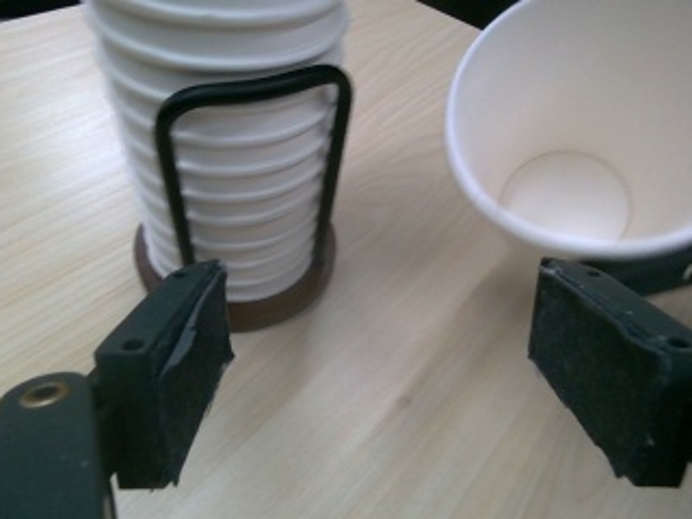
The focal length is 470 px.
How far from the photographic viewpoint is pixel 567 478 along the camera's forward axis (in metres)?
0.204

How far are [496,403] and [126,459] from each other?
190 millimetres

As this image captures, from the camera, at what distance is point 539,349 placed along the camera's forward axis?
99 mm

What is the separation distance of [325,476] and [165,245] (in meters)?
0.119

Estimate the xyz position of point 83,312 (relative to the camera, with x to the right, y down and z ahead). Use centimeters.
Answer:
(-12.8, 2.6, 22.3)

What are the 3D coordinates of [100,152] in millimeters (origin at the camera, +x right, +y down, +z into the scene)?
(-159, -69, 297)

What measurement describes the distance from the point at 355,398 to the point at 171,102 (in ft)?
0.479

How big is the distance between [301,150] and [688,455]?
142 mm

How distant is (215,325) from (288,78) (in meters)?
0.086

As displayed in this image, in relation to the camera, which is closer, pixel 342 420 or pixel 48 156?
pixel 342 420

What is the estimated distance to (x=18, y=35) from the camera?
14.68 inches

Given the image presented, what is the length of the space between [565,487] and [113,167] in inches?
11.79

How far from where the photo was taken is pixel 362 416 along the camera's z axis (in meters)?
0.210

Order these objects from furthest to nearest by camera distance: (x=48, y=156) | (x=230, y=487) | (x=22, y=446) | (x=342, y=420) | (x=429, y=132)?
(x=429, y=132)
(x=48, y=156)
(x=342, y=420)
(x=230, y=487)
(x=22, y=446)

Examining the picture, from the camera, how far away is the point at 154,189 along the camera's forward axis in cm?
18.0

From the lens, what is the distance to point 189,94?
5.26 inches

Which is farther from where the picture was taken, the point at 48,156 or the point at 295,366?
the point at 48,156

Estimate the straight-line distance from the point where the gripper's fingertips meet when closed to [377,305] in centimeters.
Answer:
13.7

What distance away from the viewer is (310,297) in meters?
0.237

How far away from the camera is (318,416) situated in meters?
0.207

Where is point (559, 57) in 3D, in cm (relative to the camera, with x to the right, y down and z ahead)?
(9.2, -8.8, 20.4)

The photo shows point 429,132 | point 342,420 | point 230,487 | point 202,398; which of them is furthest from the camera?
point 429,132

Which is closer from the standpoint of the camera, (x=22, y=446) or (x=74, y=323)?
(x=22, y=446)

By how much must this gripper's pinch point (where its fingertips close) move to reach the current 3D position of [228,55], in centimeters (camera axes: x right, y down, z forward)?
(-4.2, -6.5, 2.1)

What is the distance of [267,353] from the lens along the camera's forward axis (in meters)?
0.223

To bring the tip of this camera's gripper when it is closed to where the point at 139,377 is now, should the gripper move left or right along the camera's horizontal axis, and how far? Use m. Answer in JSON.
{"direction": "left", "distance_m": 0.037}

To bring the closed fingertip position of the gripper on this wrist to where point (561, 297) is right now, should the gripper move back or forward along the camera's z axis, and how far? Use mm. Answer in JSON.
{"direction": "back", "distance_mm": 22}
